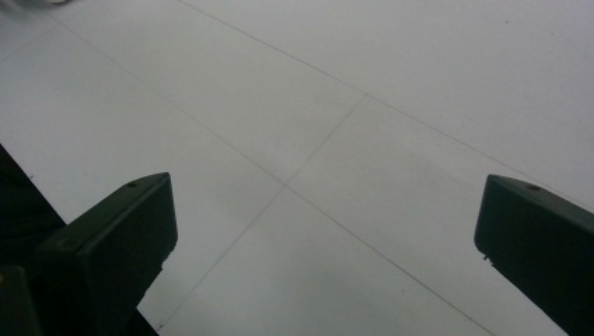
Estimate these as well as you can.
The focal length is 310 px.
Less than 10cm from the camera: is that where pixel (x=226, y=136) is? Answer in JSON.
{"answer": false}
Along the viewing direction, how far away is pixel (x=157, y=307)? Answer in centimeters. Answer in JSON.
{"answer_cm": 17.0}
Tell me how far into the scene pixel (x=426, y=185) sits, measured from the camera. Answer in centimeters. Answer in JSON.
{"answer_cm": 18.8}
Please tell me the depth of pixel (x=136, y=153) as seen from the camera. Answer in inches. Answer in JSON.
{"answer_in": 8.7}
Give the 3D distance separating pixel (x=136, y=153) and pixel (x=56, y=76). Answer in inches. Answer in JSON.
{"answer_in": 5.1}
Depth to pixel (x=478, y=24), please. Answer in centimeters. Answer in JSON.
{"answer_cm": 24.8}
